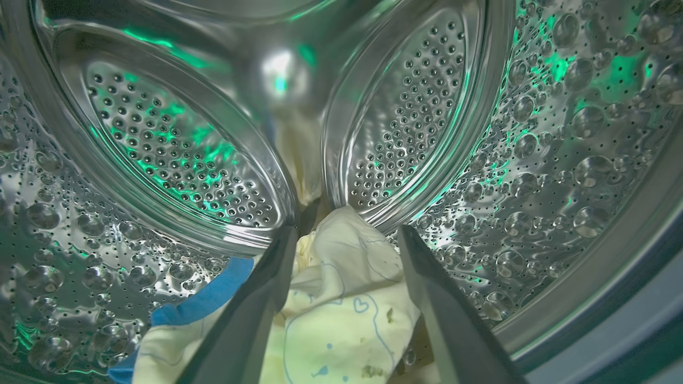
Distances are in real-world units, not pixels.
### Could you work out the distance between the spot at x=104, y=41 and the spot at x=172, y=103?
Approximately 0.068m.

### What distance is there between the spot at x=155, y=16 and the spot at x=168, y=100?
~0.070m

### What depth would a depth sensor at the camera report for the spot at x=155, y=16?
The depth is 0.204m.

### What's the length of the vector from the spot at x=199, y=48 to the spot at x=89, y=91?
That's roughly 0.102m.

### depth from camera for the spot at x=199, y=48
I'd estimate 0.228m.

